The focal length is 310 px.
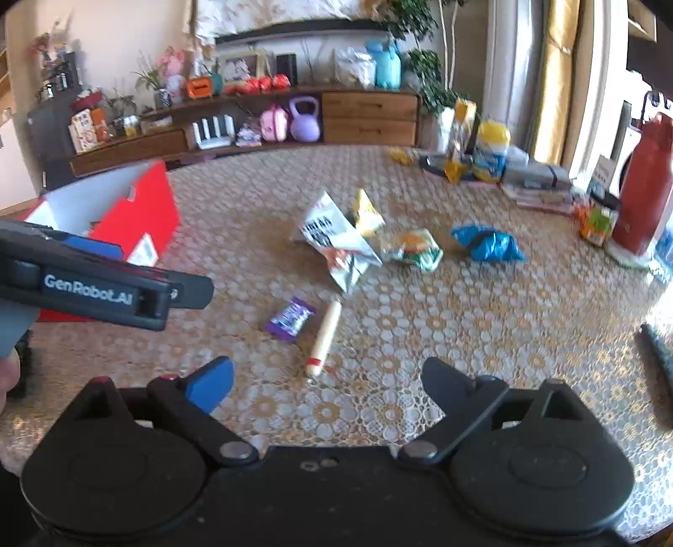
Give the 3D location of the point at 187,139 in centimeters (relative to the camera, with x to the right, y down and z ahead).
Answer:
(-86.9, -90.3, 162.7)

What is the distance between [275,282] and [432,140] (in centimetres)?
156.9

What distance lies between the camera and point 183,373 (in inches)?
9.89

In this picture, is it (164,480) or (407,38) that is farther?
(407,38)

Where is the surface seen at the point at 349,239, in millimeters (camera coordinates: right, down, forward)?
(21, -51, 340)

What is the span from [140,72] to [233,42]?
762 mm

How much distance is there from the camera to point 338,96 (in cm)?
141.3

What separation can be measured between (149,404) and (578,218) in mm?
644

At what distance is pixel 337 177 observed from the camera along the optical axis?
527 millimetres

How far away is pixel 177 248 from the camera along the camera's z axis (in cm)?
39.3

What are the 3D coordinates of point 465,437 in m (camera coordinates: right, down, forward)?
(0.031, 0.035, 0.061)

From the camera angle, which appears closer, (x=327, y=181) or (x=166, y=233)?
(x=166, y=233)

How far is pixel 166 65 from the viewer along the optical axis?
4.762ft

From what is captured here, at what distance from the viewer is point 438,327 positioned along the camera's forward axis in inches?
11.07

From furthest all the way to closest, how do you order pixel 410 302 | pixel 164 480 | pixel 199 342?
1. pixel 410 302
2. pixel 199 342
3. pixel 164 480

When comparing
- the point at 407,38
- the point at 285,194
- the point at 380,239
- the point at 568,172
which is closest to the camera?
the point at 380,239

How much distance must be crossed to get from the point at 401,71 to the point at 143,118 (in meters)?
1.59

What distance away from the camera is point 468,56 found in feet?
4.18

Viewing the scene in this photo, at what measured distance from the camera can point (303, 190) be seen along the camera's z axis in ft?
1.62

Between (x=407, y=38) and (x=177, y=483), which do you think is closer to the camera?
(x=177, y=483)

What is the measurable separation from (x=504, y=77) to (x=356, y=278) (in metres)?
1.60

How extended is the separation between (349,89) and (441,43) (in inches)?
24.38

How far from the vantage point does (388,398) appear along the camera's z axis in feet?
0.76
